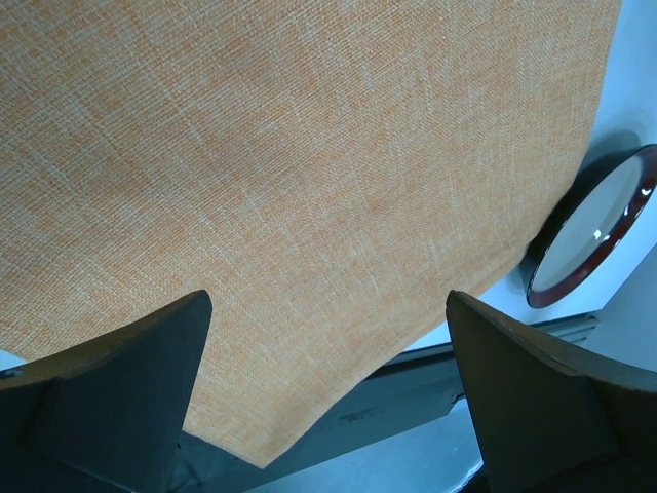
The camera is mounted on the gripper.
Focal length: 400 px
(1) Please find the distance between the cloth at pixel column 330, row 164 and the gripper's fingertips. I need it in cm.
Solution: 8.9 cm
